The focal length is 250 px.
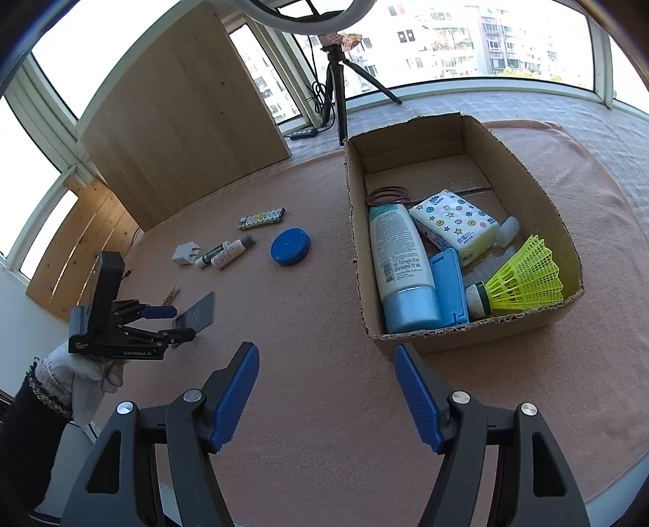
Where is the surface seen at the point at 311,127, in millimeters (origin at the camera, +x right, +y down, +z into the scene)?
(-32, -353, 497)

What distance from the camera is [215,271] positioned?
35.4 centimetres

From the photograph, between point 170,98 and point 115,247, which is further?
point 115,247

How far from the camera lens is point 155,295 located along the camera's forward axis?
1.335ft

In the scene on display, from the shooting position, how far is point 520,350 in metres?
0.152

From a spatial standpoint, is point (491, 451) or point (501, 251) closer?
point (491, 451)

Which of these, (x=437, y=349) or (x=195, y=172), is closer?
(x=437, y=349)

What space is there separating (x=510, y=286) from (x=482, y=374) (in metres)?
0.071

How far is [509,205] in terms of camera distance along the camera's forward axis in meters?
0.201

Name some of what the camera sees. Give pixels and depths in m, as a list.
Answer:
- blue flat case (448,283): 0.178 m
- cardboard box (466,332): 0.129 m
- wooden board (182,118): 0.378 m
- tripod (338,81): 0.332 m
- yellow shuttlecock (523,277): 0.133 m
- blue tube (399,259): 0.196 m

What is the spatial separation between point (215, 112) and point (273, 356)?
0.461m

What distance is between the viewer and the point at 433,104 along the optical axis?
0.382 meters

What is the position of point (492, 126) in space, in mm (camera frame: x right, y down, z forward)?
(274, -255, 284)

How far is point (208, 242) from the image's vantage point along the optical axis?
16.03 inches

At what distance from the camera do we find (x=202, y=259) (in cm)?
36.1

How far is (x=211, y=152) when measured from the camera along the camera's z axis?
44.5cm

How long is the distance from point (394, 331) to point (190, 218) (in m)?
0.524

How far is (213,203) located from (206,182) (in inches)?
2.78
